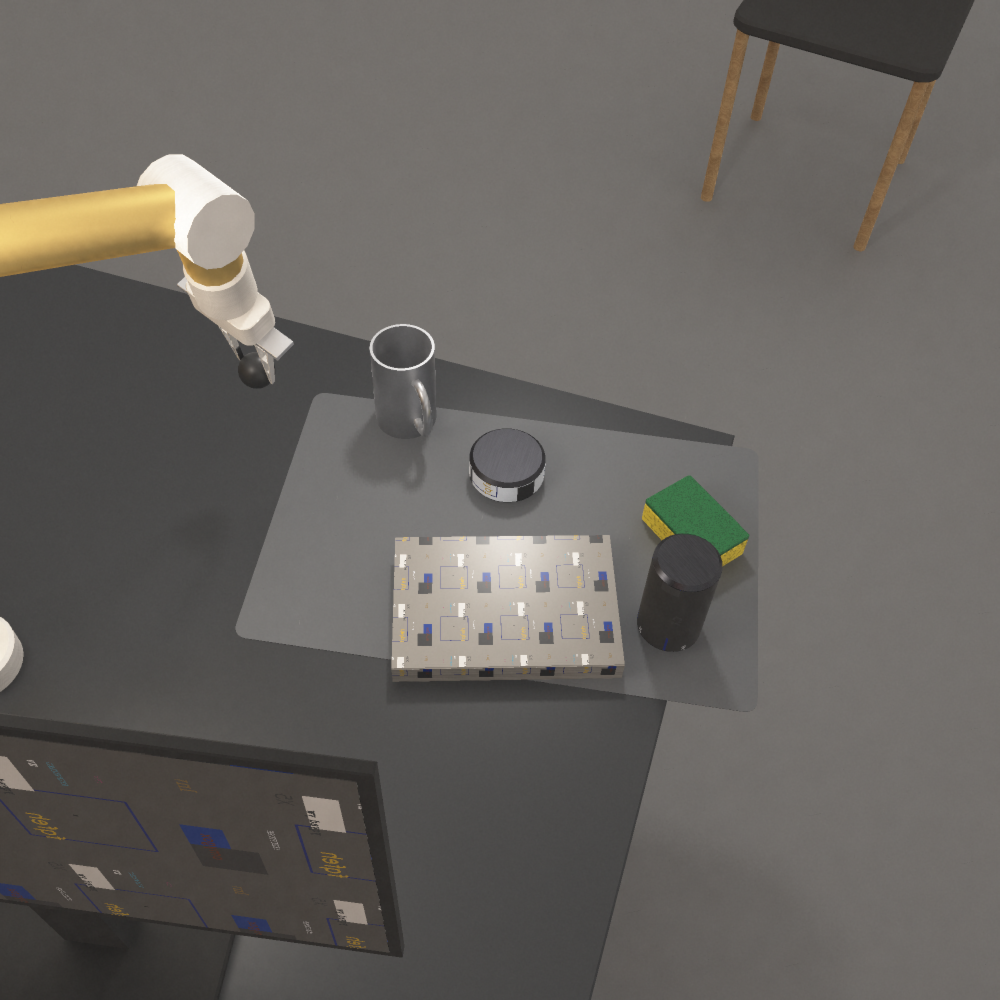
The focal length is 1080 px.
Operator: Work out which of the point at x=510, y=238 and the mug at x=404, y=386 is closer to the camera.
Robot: The mug at x=404, y=386.
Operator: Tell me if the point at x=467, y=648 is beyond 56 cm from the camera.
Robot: Yes.
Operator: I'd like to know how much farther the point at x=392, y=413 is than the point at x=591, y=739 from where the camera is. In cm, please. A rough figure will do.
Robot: 19 cm.
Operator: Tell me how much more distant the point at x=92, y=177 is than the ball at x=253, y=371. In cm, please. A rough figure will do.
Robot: 150 cm.
